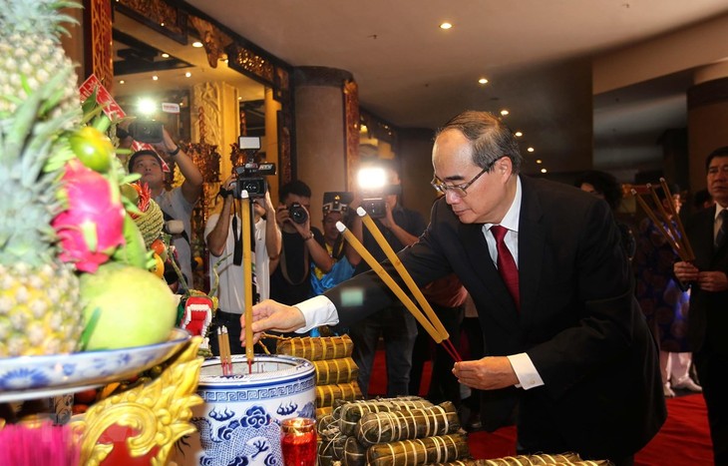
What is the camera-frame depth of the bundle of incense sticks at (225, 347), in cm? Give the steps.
Opposite edges: (222, 325), (227, 375)
Real size parallel to the image plane ≈ 7.3 cm
Apparent size = √((227 - 222)² + (375 - 325)²) = 50 px
Focal length ≈ 650 px
Depth = focal length × real size / apparent size = 650 × 7.3 / 50 = 94.9 cm
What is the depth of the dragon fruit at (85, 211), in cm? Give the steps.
Opposite edges: (81, 162), (81, 271)
Real size parallel to the image plane ≈ 8.5 cm
Apparent size = 271 - 162 = 109 px
Depth = focal length × real size / apparent size = 650 × 8.5 / 109 = 50.7 cm
